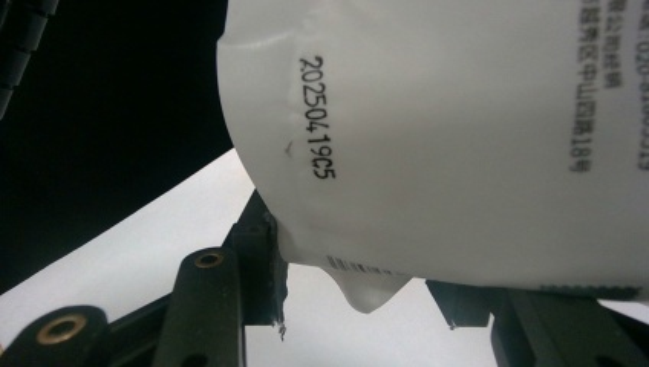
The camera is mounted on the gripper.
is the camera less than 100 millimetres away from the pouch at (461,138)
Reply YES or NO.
YES
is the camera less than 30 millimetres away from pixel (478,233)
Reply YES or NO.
NO
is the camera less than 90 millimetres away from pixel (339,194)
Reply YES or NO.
YES
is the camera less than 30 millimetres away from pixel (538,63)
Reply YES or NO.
NO
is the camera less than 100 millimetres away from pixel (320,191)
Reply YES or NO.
YES
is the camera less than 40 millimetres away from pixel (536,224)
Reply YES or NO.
NO
